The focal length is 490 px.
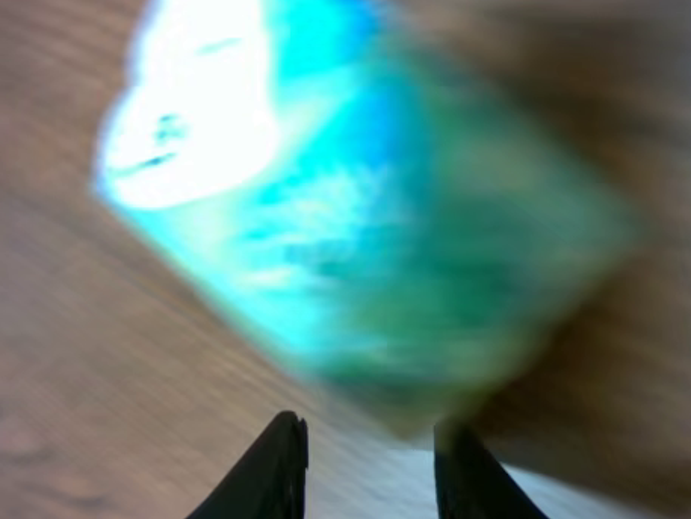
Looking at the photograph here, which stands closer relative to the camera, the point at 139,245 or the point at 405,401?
the point at 405,401

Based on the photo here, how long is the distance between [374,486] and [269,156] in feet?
0.260

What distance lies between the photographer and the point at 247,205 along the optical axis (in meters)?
0.077

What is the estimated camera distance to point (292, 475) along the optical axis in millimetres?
83

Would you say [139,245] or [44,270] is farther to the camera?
[44,270]

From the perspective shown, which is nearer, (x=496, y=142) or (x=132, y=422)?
(x=496, y=142)

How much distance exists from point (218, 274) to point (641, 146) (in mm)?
70

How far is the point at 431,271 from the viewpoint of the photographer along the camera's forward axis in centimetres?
7.6

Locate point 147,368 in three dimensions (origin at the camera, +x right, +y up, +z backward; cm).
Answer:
(-5.5, -3.1, -14.2)

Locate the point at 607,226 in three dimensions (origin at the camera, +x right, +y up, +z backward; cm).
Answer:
(4.3, 0.5, -7.7)

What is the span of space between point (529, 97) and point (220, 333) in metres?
0.089

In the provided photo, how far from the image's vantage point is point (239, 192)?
77 mm

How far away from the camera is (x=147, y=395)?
145 mm

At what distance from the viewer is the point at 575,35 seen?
0.242 ft

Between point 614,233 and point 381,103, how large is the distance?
0.142 feet

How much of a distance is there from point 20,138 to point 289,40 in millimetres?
113

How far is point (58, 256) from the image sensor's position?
5.93 inches

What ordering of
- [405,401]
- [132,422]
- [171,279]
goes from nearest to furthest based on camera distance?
[405,401], [171,279], [132,422]

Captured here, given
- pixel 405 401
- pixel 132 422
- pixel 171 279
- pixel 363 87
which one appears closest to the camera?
pixel 363 87

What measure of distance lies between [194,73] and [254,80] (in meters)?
0.012

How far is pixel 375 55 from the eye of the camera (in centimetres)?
7.2

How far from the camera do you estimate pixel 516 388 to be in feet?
0.297

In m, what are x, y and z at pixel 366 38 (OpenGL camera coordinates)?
(0.003, 0.033, -0.072)
